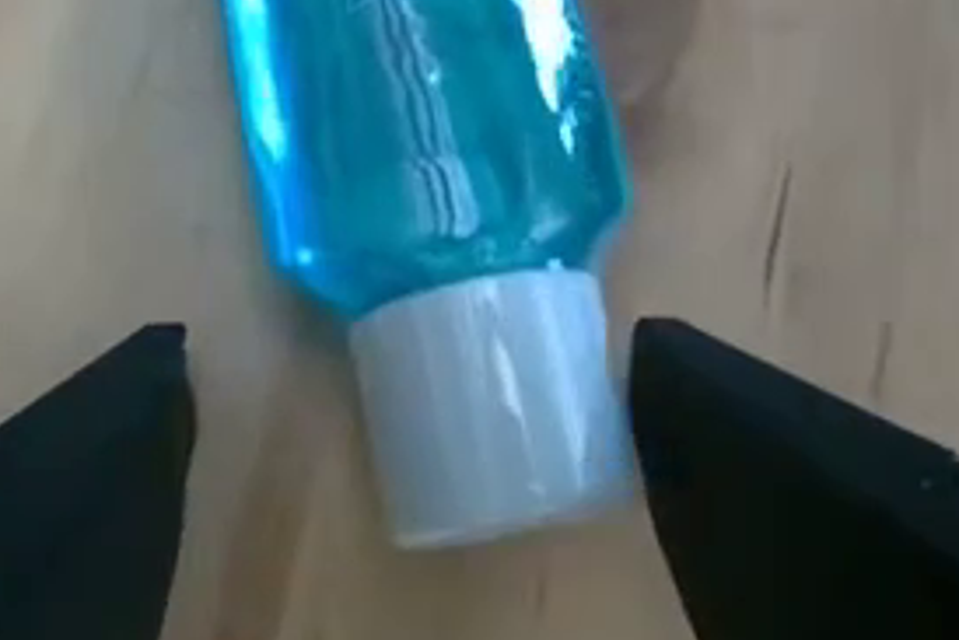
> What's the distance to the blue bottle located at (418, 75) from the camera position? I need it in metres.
0.103 metres
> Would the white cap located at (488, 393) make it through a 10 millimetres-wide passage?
Nope
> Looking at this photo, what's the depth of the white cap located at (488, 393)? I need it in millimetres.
94 millimetres
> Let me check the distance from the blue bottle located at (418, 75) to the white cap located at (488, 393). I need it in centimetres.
2.9 centimetres
